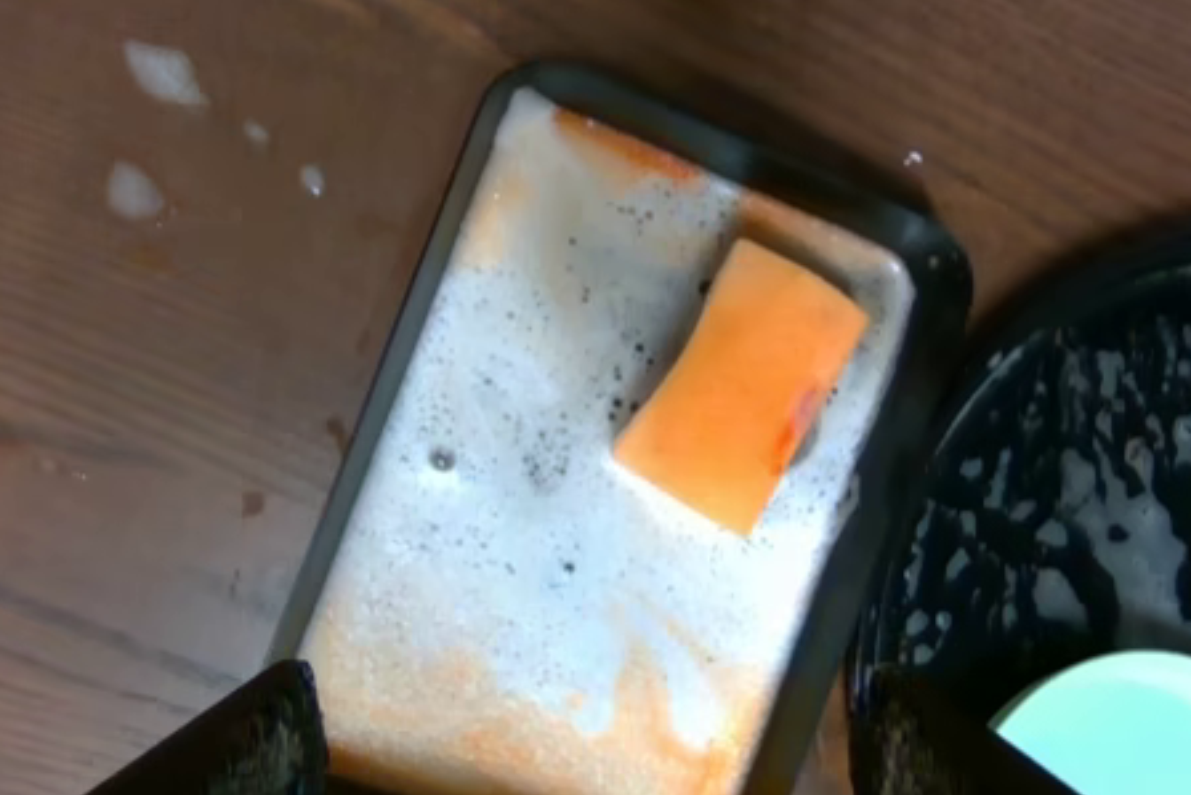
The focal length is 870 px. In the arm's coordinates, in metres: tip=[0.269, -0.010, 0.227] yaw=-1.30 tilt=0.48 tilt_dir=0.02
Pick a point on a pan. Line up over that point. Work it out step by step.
Pan: pixel (527, 586)
Spot straight below the gripper: (503, 501)
Gap right in the picture ≈ 0.010 m
Gap up in the picture ≈ -0.032 m
Picture right, in the arm's axes = (cos(yaw), sin(yaw)) = (cos(-1.30), sin(-1.30)) = (0.267, -0.964)
Picture up, in the arm's axes = (-sin(yaw), cos(yaw)) = (0.964, 0.267)
Move = gap right · picture right + gap up · picture up = 0.010 · (0.267, -0.964) + (-0.032) · (0.964, 0.267) = (-0.028, -0.018) m
Target = tip + move = (0.269, -0.010) + (-0.028, -0.018) = (0.241, -0.028) m
Distance to move = √((-0.028)² + (-0.018)²) = 0.033 m
Already lined up (within 0.02 m)? 0.033 ≥ 0.02, so no
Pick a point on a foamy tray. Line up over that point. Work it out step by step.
Foamy tray: pixel (1171, 429)
Spot straight below the gripper: (503, 501)
Gap right in the picture ≈ 0.274 m
Gap up in the picture ≈ 0.029 m
Picture right, in the arm's axes = (cos(yaw), sin(yaw)) = (cos(-1.30), sin(-1.30)) = (0.267, -0.964)
Picture up, in the arm's axes = (-sin(yaw), cos(yaw)) = (0.964, 0.267)
Move = gap right · picture right + gap up · picture up = 0.274 · (0.267, -0.964) + 0.029 · (0.964, 0.267) = (0.101, -0.256) m
Target = tip + move = (0.269, -0.010) + (0.101, -0.256) = (0.370, -0.266) m
Distance to move = √(0.101² + (-0.256)²) = 0.275 m
Already lined up (within 0.02 m)? 0.275 ≥ 0.02, so no
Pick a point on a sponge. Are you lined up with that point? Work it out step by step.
Sponge: pixel (743, 381)
Spot straight below the gripper: (503, 501)
Gap right in the picture ≈ 0.082 m
Gap up in the picture ≈ 0.045 m
Picture right, in the arm's axes = (cos(yaw), sin(yaw)) = (cos(-1.30), sin(-1.30)) = (0.267, -0.964)
Picture up, in the arm's axes = (-sin(yaw), cos(yaw)) = (0.964, 0.267)
Move = gap right · picture right + gap up · picture up = 0.082 · (0.267, -0.964) + 0.045 · (0.964, 0.267) = (0.065, -0.067) m
Target = tip + move = (0.269, -0.010) + (0.065, -0.067) = (0.334, -0.077) m
Distance to move = √(0.065² + (-0.067)²) = 0.093 m
Lined up (within 0.02 m)? 0.093 ≥ 0.02, so no
